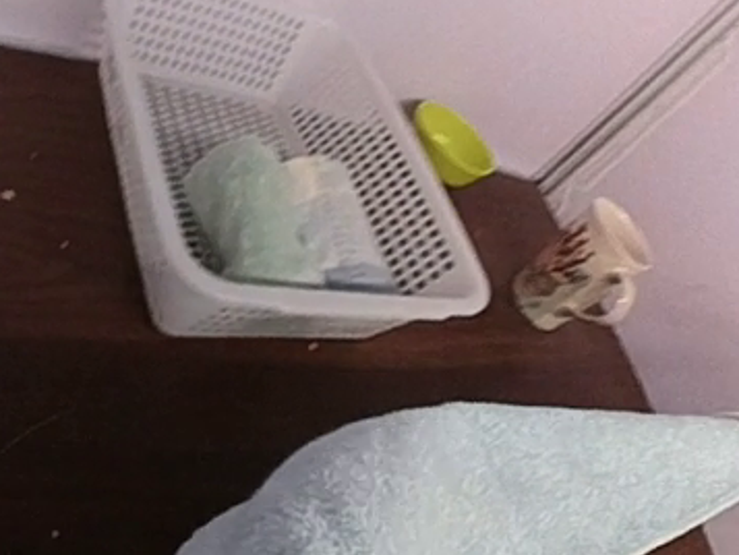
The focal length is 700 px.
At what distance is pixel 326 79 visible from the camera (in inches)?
25.76

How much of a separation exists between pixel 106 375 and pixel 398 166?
305mm

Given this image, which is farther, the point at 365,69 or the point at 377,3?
the point at 377,3

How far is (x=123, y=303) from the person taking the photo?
44.4 centimetres

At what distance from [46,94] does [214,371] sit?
0.273 metres

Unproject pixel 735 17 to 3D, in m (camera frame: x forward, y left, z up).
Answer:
(0.821, -0.501, 0.354)

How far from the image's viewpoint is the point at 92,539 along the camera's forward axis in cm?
33.7

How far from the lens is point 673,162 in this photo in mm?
909

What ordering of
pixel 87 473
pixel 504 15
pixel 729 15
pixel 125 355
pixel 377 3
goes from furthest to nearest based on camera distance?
pixel 729 15 > pixel 504 15 > pixel 377 3 > pixel 125 355 > pixel 87 473

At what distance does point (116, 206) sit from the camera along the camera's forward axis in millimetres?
489

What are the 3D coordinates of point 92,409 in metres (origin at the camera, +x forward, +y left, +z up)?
(0.384, 0.164, -0.077)

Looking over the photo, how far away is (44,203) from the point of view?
1.471ft

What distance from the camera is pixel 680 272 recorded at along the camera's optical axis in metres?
0.887

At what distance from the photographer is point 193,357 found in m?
0.453

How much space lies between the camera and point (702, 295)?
86.0 cm

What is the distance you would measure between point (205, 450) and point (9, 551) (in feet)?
0.470

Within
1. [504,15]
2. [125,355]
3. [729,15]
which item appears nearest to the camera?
[125,355]

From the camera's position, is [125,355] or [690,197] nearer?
[125,355]

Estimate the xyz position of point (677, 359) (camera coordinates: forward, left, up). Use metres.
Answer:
(0.878, -0.418, -0.104)

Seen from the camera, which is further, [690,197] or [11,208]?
[690,197]

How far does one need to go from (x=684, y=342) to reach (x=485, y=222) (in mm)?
324

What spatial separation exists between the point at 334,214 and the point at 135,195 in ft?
0.505

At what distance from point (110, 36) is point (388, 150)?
25.5 centimetres
